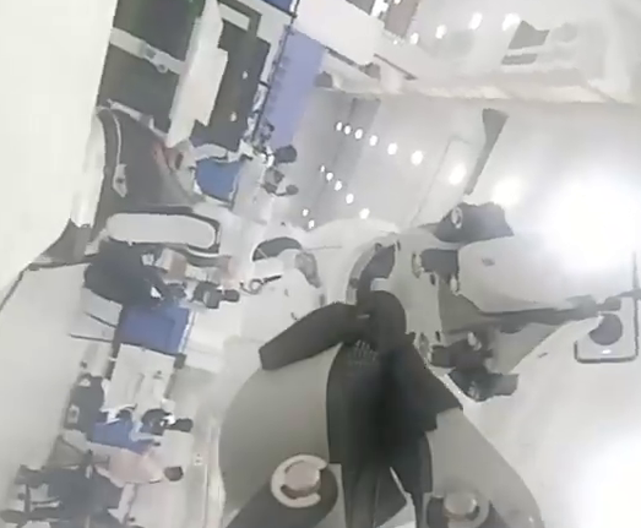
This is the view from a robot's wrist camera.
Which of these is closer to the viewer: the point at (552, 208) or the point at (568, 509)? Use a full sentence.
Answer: Of the two, the point at (552, 208) and the point at (568, 509), the one nearest the camera is the point at (568, 509).
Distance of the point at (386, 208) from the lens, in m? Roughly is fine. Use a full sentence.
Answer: The point at (386, 208) sits 7.0 m from the camera.
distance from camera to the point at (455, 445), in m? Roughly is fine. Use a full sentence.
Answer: The camera is separated from the point at (455, 445) by 0.1 m.
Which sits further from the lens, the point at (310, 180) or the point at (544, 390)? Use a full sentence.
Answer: Ranking the point at (544, 390) and the point at (310, 180) by depth, the farther comes out as the point at (310, 180).
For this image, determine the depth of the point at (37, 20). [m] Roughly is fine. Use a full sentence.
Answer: The z-distance from the camera to the point at (37, 20) is 0.5 m.
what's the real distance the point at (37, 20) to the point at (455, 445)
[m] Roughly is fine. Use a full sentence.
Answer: distance from the point at (37, 20) to the point at (455, 445) is roughly 0.5 m
